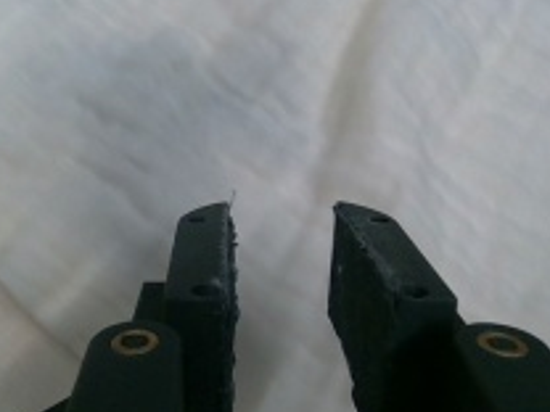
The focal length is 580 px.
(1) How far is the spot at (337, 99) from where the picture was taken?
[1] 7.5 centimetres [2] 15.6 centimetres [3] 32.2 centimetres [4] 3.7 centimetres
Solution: 2
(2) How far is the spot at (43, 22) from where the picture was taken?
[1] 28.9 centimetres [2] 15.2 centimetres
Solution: 2
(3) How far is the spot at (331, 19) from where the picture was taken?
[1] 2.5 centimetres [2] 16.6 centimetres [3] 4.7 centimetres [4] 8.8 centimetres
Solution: 2
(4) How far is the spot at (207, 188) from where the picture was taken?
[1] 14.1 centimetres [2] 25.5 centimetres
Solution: 1
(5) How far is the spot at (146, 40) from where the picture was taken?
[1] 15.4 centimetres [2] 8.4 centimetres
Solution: 1
